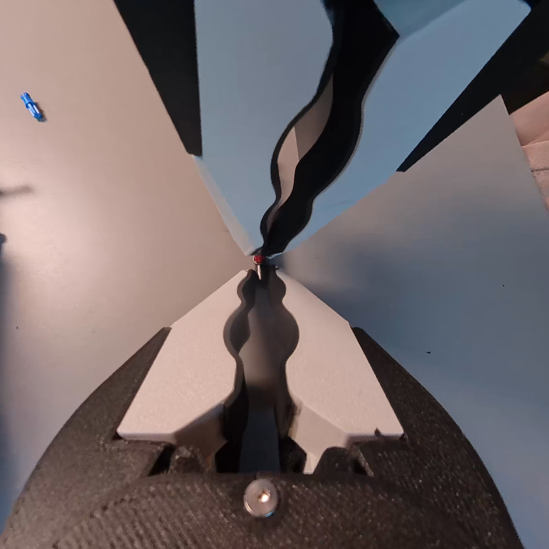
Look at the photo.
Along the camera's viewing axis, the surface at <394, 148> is 8 centimeters out.
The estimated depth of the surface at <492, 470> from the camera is 14 centimeters.
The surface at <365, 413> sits 7 centimeters from the camera.
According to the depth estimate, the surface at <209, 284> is 15 centimeters from the camera.
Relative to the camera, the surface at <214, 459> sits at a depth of 12 centimeters.
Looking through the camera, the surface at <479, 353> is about 16 centimeters away.
